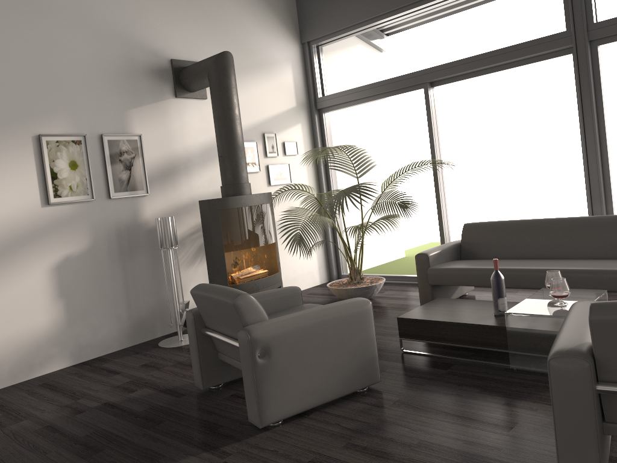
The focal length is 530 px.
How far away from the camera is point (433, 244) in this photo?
9.37 metres

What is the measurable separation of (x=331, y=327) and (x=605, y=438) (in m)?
1.40

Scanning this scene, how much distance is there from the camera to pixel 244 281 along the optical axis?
16.7 feet

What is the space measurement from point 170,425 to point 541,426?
76.0 inches

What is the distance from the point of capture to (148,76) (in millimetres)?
5148

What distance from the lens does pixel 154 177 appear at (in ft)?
16.8

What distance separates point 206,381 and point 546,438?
2.01 metres

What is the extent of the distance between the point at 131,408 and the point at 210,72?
121 inches

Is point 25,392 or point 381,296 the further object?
point 381,296

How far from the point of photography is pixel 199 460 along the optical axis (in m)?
2.54

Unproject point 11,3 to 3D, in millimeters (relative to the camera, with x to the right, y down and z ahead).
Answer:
(-2376, -1657, 4266)

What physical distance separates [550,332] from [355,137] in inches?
192

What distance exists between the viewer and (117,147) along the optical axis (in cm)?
485

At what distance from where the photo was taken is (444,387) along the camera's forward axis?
3067 millimetres

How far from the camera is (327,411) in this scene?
293 cm

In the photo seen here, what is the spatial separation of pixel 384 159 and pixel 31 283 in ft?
17.2

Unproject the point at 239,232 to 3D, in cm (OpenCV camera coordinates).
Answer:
(-64, 20, 495)

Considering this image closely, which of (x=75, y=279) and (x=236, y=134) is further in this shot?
(x=236, y=134)

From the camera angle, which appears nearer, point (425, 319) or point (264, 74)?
point (425, 319)

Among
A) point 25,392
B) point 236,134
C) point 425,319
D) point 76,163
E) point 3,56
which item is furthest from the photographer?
point 236,134

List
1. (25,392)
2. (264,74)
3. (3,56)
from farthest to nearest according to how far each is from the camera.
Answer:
(264,74), (3,56), (25,392)

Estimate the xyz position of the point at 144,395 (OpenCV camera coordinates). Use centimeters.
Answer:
(-108, 122, 352)

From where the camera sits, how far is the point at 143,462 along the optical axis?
259 cm
